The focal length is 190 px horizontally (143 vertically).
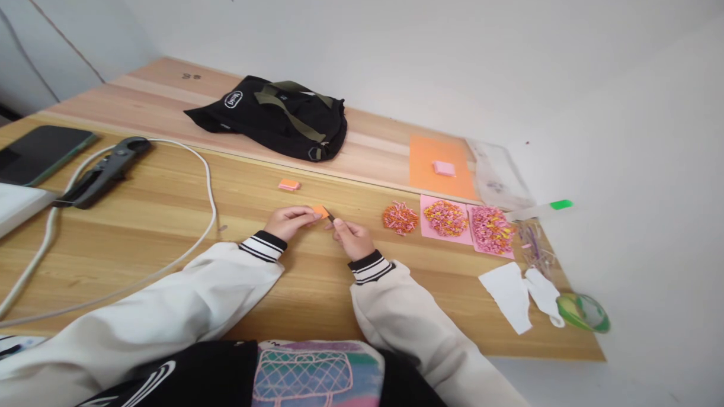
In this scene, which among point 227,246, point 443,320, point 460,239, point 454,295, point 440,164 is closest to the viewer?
point 227,246

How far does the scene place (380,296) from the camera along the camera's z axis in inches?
10.67

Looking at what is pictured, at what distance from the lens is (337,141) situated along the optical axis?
1.574 ft

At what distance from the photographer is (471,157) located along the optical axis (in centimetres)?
62.9

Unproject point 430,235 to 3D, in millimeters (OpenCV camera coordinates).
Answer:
(154, 94, 424)

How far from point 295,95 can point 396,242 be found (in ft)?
1.84

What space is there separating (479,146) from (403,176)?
395 mm

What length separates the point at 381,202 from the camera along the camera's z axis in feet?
1.43

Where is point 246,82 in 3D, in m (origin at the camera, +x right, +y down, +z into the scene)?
(-0.283, -0.393, 0.447)

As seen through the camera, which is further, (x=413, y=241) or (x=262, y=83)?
(x=262, y=83)

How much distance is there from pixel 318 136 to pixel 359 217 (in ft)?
0.95

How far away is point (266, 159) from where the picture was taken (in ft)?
1.34

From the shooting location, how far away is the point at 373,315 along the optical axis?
28.2 cm

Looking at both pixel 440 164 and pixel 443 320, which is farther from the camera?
pixel 440 164

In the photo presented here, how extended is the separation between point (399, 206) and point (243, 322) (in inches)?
14.57

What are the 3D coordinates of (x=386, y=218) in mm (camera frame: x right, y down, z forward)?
(54, 42, 409)

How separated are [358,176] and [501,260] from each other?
423 mm

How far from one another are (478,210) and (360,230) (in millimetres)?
350

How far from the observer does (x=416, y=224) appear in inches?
16.60

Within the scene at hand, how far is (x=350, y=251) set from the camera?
0.30 metres

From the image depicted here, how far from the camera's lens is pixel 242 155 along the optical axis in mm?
395

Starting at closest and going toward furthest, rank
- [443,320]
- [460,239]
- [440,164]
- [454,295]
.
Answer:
[443,320]
[454,295]
[460,239]
[440,164]

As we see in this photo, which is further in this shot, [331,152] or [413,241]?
[331,152]
